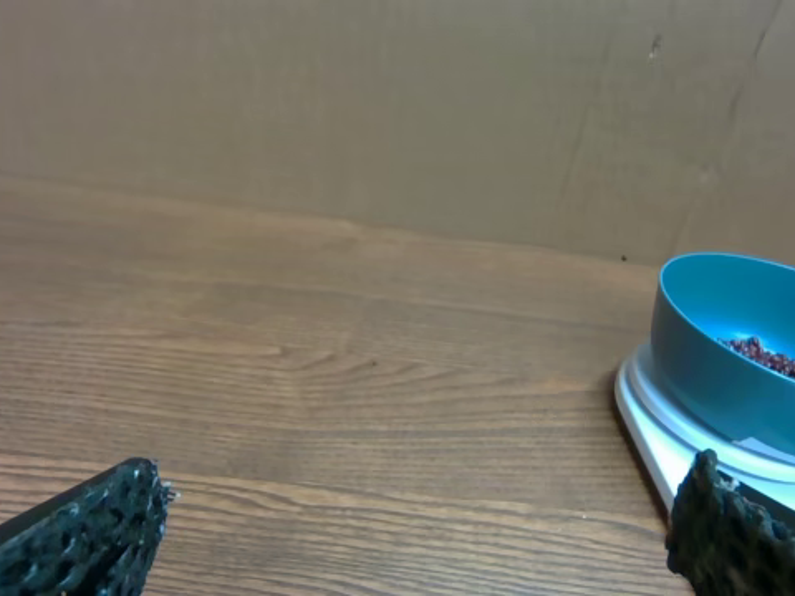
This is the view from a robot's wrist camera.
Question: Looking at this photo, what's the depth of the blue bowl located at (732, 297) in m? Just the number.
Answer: 0.405

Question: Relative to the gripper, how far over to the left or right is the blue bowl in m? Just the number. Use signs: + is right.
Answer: 0.231

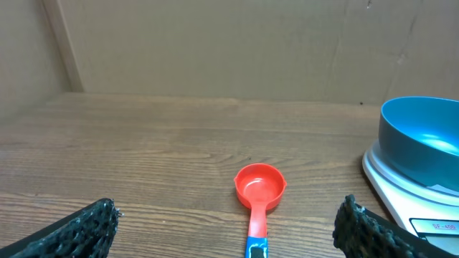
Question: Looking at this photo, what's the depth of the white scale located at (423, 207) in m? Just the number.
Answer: 0.274

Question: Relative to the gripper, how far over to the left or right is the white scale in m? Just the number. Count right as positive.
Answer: 0.230

